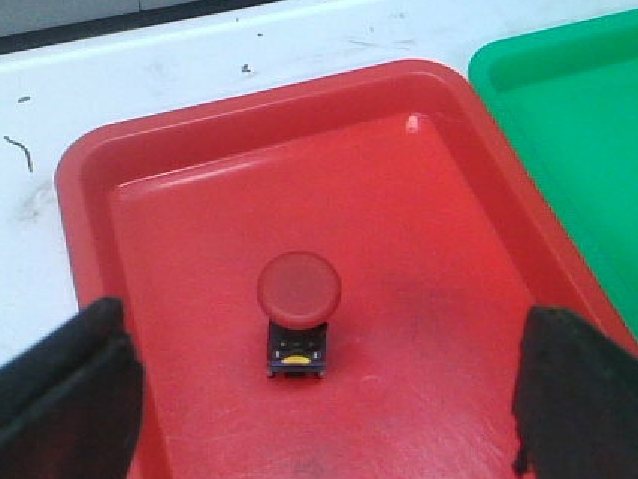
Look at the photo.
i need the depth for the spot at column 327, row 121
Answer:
Around 18.6 inches
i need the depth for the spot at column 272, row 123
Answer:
Around 18.1 inches
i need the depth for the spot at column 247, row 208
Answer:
Around 17.5 inches
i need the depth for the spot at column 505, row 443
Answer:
Around 14.7 inches
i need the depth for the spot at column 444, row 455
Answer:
Around 14.6 inches
